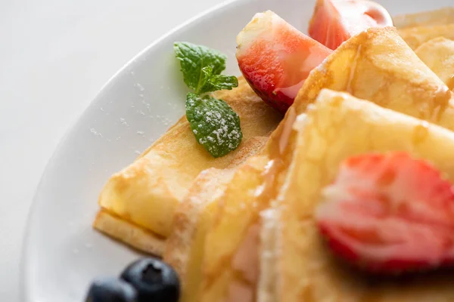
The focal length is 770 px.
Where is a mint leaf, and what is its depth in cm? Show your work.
Position in the image: (213, 124)
Edge pixels: (189, 93), (233, 149)
Size in the image = √((233 − 189)² + (149 − 93)²) = 71 px
Real size ≈ 2.2 cm
Distance from the camera = focal length × real size / size in the image = 770 × 2.2 / 71 = 23.9 cm
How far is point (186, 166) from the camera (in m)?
0.228
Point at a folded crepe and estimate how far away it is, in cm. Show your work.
Position in the image: (175, 173)
Edge pixels: (104, 232), (262, 102)
Size in the image = √((262 − 104)² + (232 − 102)²) = 205 px
Real size ≈ 5.8 cm
Distance from the camera = focal length × real size / size in the image = 770 × 5.8 / 205 = 21.8 cm
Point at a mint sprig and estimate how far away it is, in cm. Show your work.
Position in the image: (207, 107)
Edge pixels: (192, 44), (224, 154)
Size in the image = √((224 − 192)² + (154 − 44)²) = 115 px
Real size ≈ 3.6 cm
Distance from the camera = focal length × real size / size in the image = 770 × 3.6 / 115 = 24.1 cm
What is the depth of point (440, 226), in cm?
17.8
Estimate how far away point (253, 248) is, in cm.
19.7
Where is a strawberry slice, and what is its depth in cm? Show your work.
Position in the image: (277, 58)
Edge pixels: (257, 13), (292, 103)
Size in the image = √((292 − 257)² + (103 − 13)²) = 97 px
Real size ≈ 3.0 cm
Distance from the camera = focal length × real size / size in the image = 770 × 3.0 / 97 = 23.8 cm
